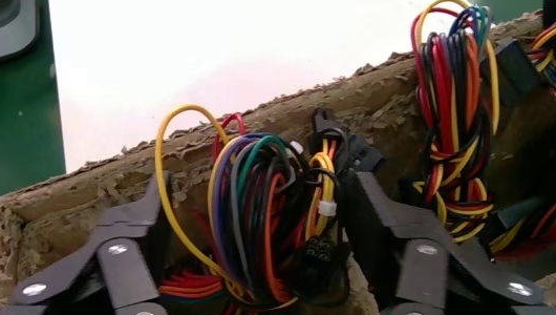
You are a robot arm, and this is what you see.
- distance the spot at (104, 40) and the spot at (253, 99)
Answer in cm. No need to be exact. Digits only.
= 29
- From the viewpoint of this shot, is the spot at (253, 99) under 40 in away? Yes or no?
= Yes.
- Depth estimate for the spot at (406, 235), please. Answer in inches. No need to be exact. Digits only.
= 5
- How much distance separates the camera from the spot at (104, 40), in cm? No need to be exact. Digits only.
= 69
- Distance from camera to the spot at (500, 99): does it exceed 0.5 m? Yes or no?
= No.
